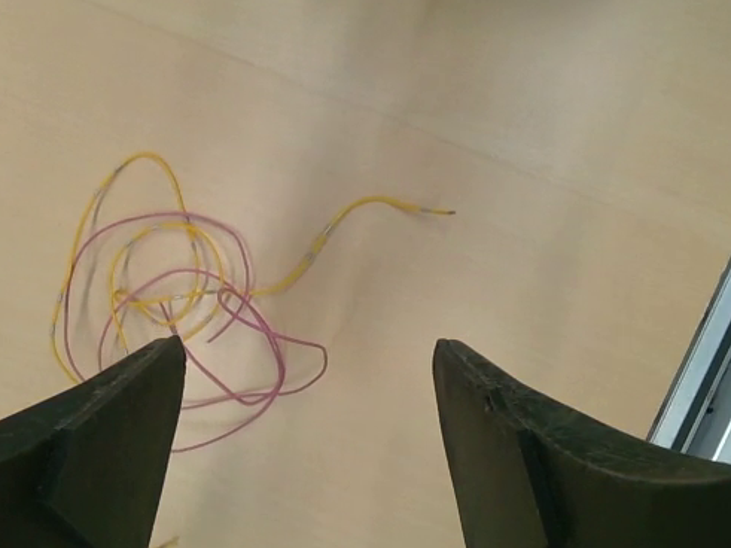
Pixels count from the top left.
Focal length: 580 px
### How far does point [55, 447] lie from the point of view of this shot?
Roughly 78 millimetres

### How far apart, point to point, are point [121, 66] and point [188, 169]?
Roughly 51 millimetres

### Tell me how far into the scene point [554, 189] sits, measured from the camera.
Roughly 253 millimetres

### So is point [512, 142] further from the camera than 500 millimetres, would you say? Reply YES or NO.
NO

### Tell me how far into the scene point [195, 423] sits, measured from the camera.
Roughly 255 millimetres

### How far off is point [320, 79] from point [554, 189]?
Roughly 109 millimetres

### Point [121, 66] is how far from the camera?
Roughly 241 millimetres

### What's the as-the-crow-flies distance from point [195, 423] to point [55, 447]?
Roughly 185 millimetres

